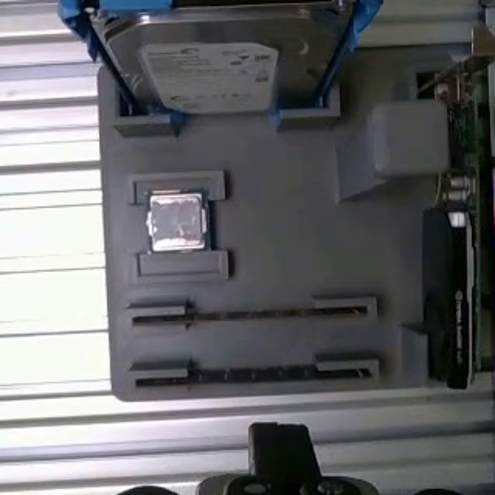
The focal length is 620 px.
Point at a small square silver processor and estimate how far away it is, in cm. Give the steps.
Position in the image: (176, 214)
Opposite edges: (176, 191), (179, 250)
Apparent span = sqrt((179 - 176)^2 + (250 - 191)^2) = 59 px
Actual span: about 3.4 cm
Depth = focal length * actual span / apparent span = 620 * 3.4 / 59 = 35.7 cm
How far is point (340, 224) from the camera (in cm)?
37.0
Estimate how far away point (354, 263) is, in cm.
37.0
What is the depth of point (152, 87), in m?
0.306
